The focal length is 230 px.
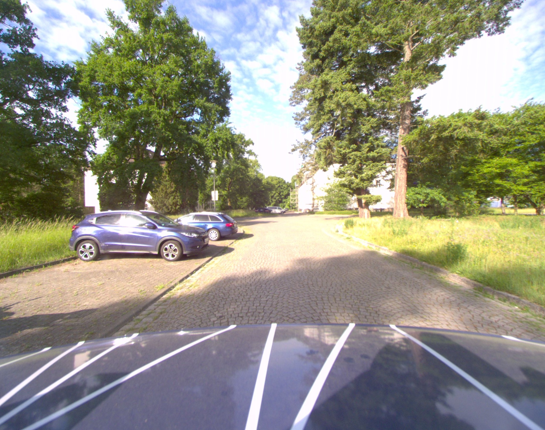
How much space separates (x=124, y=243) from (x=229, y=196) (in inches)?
2140

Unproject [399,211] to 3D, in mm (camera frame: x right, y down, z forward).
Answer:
(10206, -283, 18363)

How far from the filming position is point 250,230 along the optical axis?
18315mm

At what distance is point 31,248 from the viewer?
714 centimetres

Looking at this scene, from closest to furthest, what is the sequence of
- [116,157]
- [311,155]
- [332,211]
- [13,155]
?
1. [13,155]
2. [311,155]
3. [116,157]
4. [332,211]

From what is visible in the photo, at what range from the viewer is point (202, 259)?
8.16 meters

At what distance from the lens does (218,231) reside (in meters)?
11.7

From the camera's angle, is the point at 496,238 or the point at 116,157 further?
the point at 116,157

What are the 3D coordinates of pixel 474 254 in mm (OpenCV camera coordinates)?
(5129, 1009, 5828)

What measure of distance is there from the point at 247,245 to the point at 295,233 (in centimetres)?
475

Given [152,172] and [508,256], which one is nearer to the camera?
[508,256]

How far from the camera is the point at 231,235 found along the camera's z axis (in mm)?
11887

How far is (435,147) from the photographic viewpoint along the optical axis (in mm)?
15085

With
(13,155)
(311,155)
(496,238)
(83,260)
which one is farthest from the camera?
(311,155)

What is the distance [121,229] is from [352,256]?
292 inches

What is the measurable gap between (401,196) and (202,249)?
653 inches

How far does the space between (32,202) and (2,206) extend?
3558 millimetres

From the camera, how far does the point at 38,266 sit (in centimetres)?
672

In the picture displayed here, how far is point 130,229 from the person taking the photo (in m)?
8.62

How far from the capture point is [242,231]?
54.8ft

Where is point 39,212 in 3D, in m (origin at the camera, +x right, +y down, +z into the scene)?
(-23.57, -0.29, 23.63)

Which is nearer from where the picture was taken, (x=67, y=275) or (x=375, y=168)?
(x=67, y=275)

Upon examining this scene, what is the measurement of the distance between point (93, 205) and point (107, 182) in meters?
32.8
